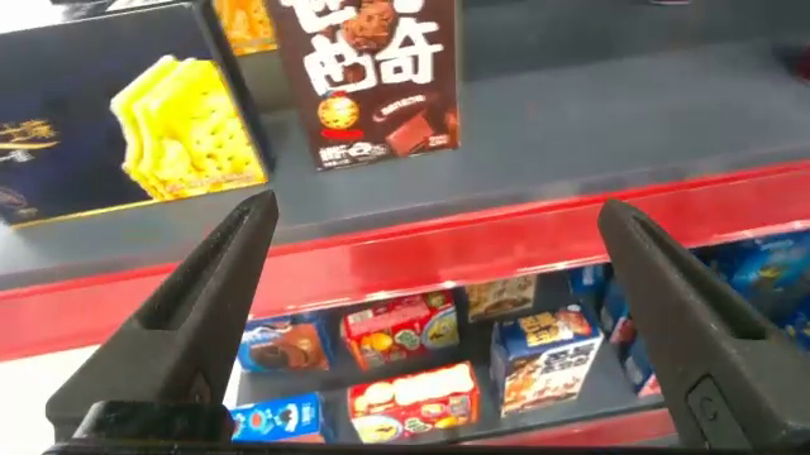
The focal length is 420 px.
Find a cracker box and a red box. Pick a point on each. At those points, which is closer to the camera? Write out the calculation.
Cracker box: at (414, 403), depth: about 43.6 cm
Red box: at (406, 326), depth: about 50.5 cm
Depths: 43.6 < 50.5
Closer: cracker box
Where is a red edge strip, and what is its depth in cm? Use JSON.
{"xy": [494, 244], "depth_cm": 21.4}
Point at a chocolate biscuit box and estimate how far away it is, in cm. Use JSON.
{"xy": [130, 128], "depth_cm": 21.1}
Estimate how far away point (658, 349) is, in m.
0.095
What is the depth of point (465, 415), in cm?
46.6
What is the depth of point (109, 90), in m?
0.197
